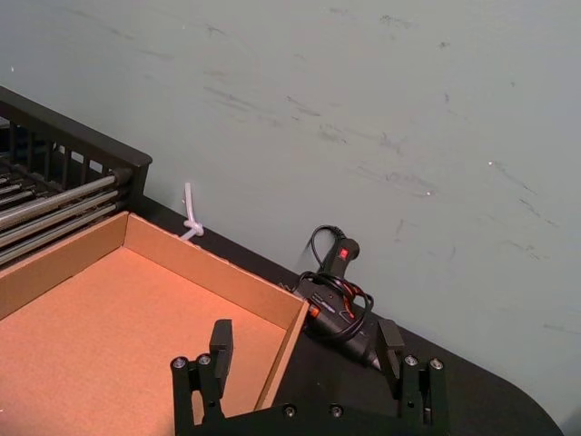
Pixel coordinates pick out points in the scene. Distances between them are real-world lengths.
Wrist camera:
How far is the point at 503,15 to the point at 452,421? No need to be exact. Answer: 36cm
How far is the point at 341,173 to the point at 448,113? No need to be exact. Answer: 12cm
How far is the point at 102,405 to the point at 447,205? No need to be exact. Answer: 34cm
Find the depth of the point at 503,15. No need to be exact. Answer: That's 30cm.
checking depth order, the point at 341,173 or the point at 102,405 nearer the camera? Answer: The point at 102,405 is closer.
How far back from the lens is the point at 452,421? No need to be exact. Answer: I'd say 32cm.
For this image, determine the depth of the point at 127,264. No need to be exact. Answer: I'd say 34cm.
